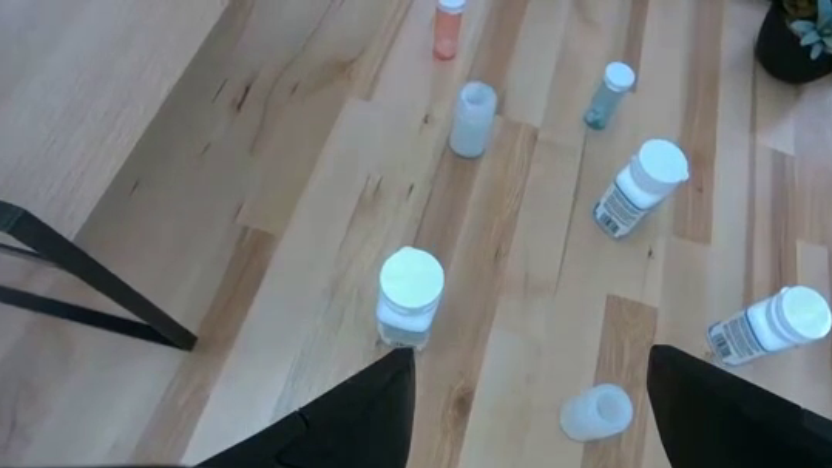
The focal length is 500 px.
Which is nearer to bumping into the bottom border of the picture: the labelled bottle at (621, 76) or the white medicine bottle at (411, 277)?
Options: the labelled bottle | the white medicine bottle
the white medicine bottle

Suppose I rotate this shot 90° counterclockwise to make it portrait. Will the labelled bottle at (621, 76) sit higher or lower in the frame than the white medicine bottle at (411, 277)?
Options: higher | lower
higher

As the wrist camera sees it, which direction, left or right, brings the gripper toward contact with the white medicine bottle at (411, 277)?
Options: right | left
left

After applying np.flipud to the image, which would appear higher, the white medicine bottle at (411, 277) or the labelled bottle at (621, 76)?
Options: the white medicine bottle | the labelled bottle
the white medicine bottle

